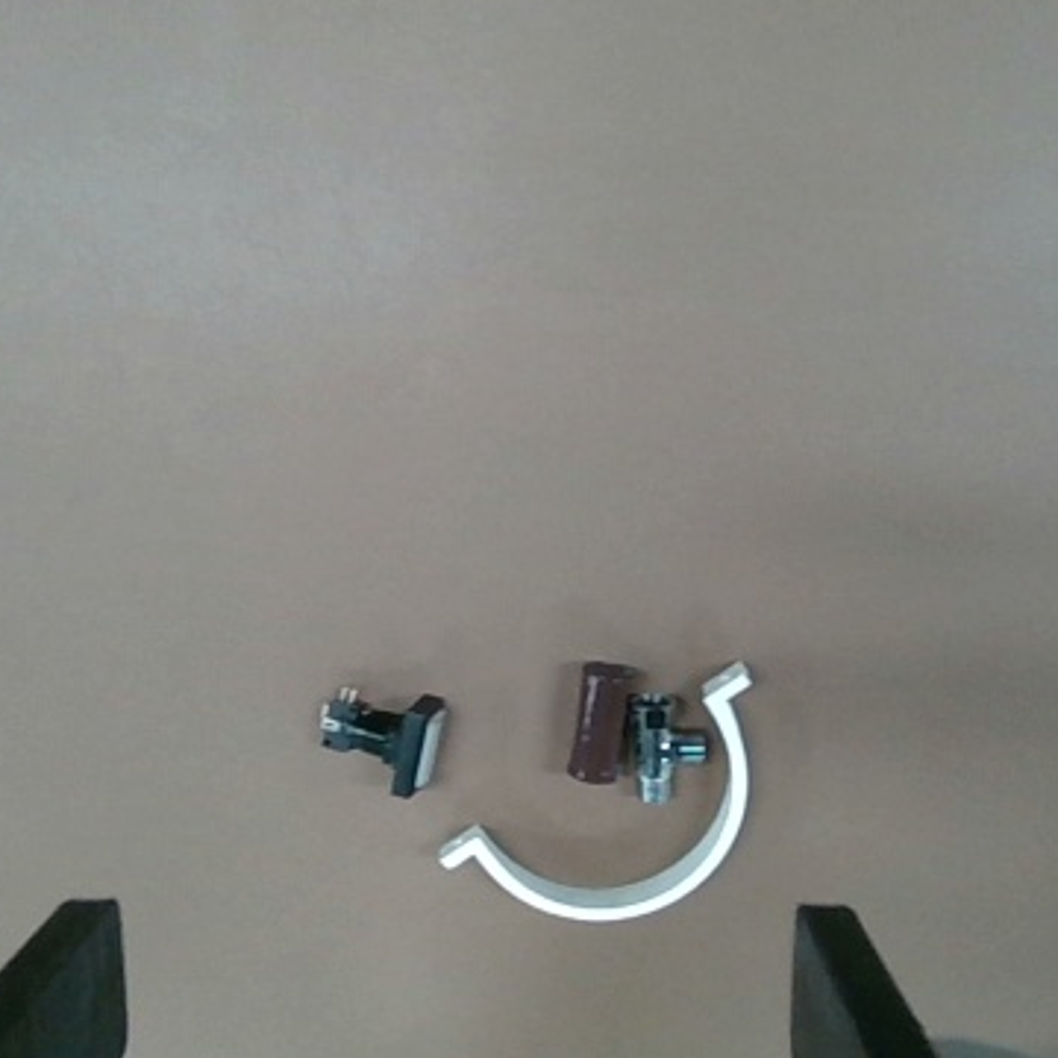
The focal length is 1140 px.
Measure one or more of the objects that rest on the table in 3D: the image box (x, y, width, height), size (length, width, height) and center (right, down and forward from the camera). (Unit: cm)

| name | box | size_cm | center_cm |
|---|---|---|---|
| white curved plastic handle | [438, 661, 314, 262] | [19.6, 9.6, 2.4] | [5.7, 16.4, 63.2] |

